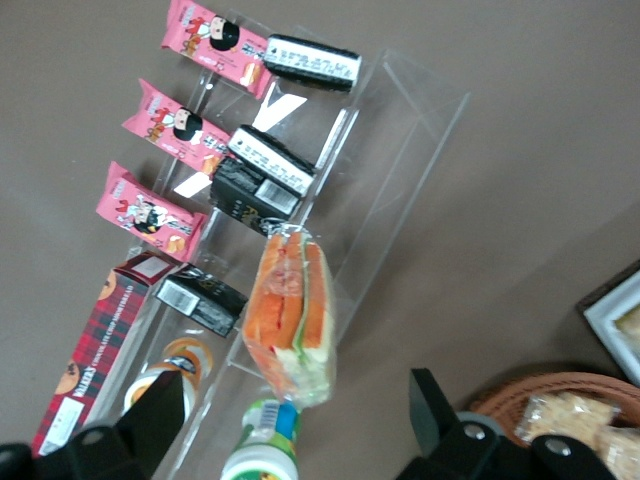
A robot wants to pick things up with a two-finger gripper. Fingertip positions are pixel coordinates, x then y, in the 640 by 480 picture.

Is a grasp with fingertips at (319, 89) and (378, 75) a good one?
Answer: No

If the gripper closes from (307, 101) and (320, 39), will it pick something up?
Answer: Yes

